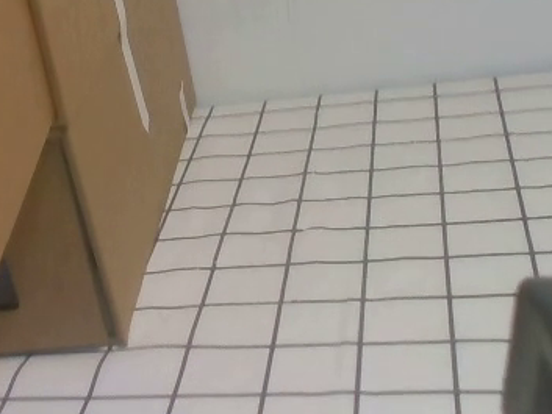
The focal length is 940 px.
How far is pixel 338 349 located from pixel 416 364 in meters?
0.043

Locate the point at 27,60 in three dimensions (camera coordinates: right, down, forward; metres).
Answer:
(-0.112, -0.066, 0.417)

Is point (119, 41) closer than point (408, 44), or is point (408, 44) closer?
point (119, 41)

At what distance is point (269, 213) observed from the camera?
2.111 feet

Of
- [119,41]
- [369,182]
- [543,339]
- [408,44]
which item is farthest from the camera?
[408,44]

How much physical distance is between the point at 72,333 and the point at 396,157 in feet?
0.909

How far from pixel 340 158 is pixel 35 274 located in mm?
272

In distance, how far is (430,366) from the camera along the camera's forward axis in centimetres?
48.5

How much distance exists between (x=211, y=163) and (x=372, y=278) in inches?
8.28

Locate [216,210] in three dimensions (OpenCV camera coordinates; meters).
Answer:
(-0.041, 0.002, 0.659)

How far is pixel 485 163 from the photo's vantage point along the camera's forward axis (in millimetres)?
659

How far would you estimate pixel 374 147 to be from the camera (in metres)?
0.704

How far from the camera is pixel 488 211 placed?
60.3 cm

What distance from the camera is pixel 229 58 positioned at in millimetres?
789

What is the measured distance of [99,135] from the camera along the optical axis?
50.9cm

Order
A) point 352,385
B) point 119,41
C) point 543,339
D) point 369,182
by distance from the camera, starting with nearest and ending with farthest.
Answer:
point 543,339, point 352,385, point 119,41, point 369,182

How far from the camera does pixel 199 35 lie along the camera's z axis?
0.778 metres

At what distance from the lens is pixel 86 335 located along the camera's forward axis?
52.9 centimetres

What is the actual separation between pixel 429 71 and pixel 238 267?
0.285 meters

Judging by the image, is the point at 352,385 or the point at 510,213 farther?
the point at 510,213

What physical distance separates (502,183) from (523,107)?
0.118m

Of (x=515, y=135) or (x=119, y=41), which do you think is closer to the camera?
(x=119, y=41)

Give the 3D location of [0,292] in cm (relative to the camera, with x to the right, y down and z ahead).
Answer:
(-15.0, 4.7, 51.2)
